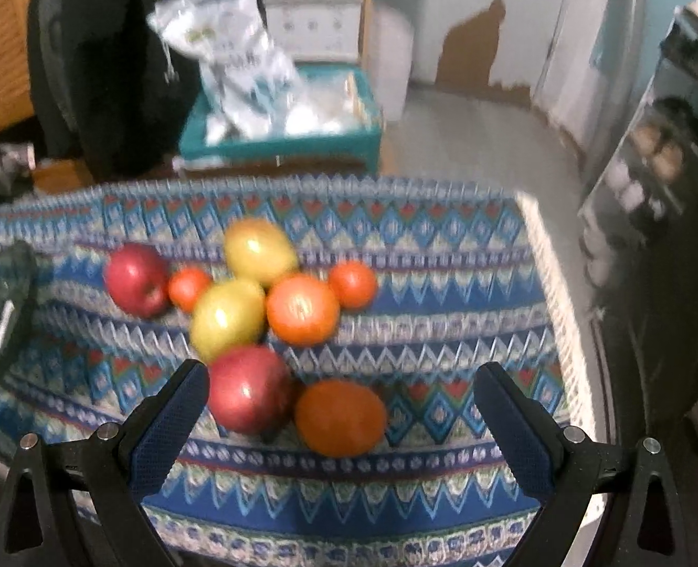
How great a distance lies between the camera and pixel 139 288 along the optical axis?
0.250m

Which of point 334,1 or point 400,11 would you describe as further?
point 400,11

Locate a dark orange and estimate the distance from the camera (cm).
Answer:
(340, 418), 20.3 cm

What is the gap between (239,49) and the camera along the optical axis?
1.574 ft

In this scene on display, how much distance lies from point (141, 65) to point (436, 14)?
126.4 centimetres

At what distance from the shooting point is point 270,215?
1.153ft

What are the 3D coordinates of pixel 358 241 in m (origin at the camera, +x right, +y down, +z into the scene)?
(0.011, -0.047, 0.354)

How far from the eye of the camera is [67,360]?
0.236 metres

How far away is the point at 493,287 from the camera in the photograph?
321 millimetres

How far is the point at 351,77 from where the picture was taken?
431 millimetres

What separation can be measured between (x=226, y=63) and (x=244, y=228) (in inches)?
15.36

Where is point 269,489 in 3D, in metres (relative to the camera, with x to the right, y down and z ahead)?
(-0.060, 0.159, 0.207)

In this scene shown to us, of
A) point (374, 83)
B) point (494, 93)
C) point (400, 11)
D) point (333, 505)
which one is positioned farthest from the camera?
point (494, 93)

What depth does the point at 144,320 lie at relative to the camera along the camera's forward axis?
0.287 m

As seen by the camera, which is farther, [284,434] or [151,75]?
[151,75]

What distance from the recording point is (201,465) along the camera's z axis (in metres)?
0.215

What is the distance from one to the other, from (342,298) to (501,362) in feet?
0.530

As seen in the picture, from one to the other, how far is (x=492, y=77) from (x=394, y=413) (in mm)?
1698
